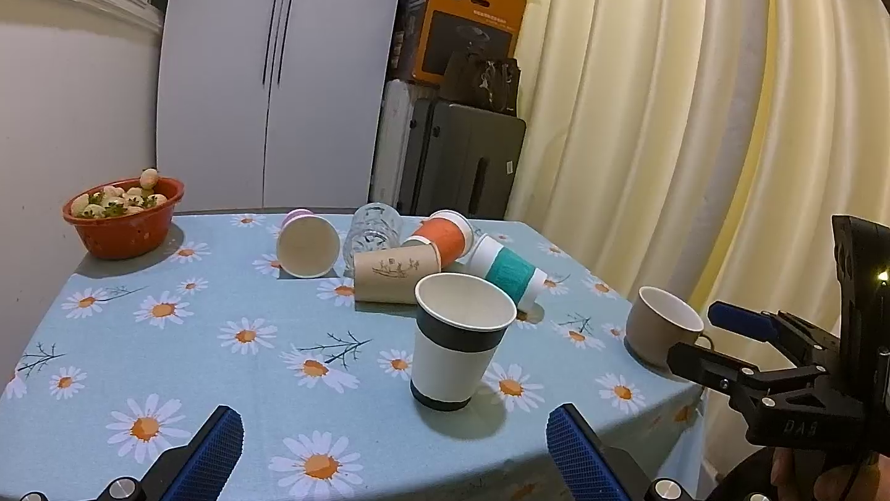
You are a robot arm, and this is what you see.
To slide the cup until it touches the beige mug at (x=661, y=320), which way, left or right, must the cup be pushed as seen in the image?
right
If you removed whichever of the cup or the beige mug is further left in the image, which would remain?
the beige mug
